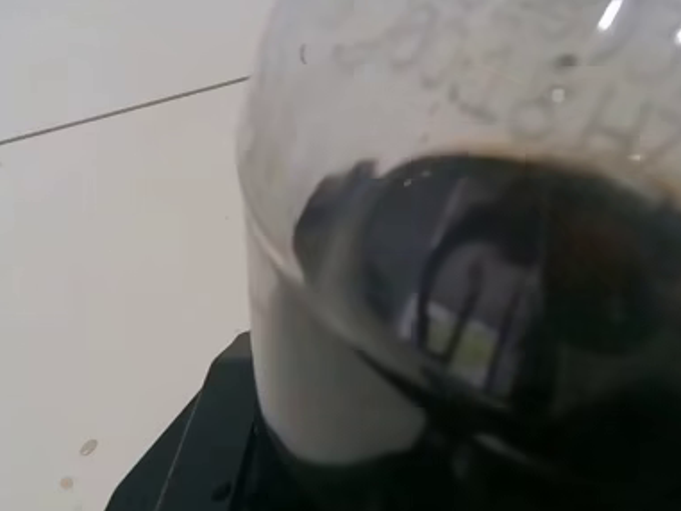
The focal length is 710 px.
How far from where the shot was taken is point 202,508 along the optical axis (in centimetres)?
6.6

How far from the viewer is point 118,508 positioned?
0.068 metres

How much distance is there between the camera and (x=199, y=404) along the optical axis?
0.248ft

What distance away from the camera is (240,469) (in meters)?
0.069

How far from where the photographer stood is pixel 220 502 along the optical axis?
0.066 meters

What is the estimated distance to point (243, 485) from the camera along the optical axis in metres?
0.068

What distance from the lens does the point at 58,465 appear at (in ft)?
0.534
